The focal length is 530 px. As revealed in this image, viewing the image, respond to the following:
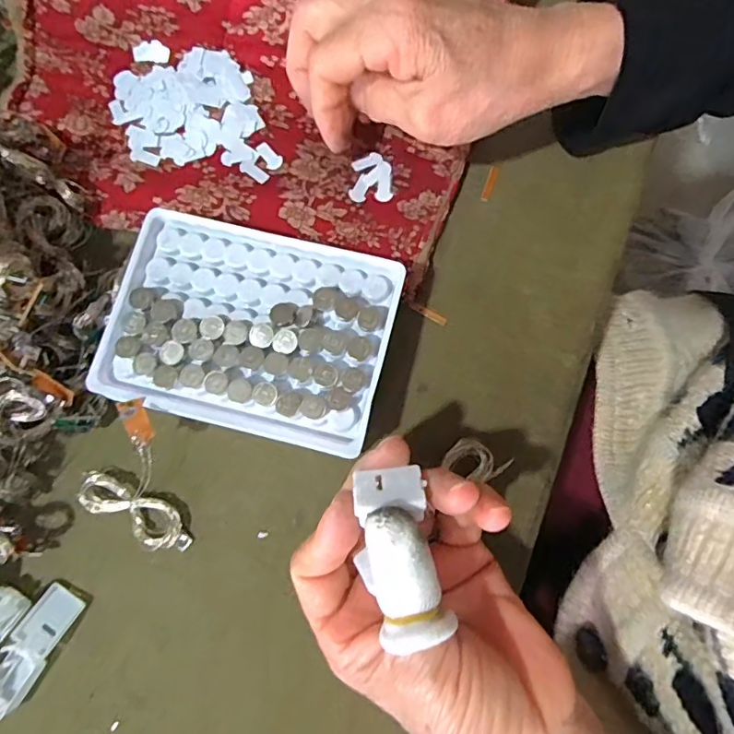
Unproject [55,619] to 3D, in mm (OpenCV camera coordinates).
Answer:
(-145, 118, 247)

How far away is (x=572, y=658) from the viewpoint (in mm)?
305

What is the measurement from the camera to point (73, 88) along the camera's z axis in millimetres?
307

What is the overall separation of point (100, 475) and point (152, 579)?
57 millimetres

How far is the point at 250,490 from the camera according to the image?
0.876ft

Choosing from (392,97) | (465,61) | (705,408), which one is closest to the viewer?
(465,61)

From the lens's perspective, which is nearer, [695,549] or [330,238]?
[695,549]

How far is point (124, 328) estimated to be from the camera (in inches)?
9.68

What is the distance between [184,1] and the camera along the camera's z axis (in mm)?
300

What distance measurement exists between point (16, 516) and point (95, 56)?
10.26 inches

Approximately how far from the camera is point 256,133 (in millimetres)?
299

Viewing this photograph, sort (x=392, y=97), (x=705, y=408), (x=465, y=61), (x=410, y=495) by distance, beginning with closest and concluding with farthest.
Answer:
(x=410, y=495) → (x=465, y=61) → (x=392, y=97) → (x=705, y=408)

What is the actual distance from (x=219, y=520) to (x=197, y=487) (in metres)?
0.02

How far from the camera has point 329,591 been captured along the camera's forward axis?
212mm

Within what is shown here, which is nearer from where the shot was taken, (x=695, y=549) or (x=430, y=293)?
(x=695, y=549)

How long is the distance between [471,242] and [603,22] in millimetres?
113

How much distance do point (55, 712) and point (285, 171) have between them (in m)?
0.29

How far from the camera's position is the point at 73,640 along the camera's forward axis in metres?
0.25

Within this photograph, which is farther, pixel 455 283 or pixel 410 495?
pixel 455 283

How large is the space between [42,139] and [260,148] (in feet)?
0.39

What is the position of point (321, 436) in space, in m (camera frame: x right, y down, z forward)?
(-0.021, 0.032, 0.241)

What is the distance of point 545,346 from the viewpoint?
283 mm

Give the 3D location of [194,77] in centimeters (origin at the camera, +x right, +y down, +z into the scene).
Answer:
(-9.9, -16.6, 30.4)
